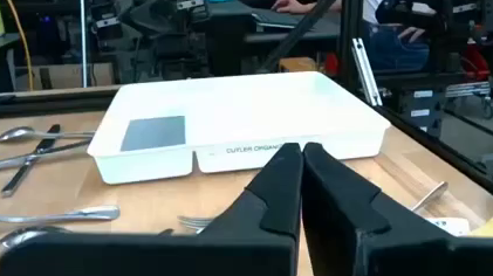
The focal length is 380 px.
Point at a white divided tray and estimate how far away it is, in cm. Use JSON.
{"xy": [241, 121], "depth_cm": 64.7}
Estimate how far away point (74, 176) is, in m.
0.487
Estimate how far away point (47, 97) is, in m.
0.774
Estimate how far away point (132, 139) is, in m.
0.580
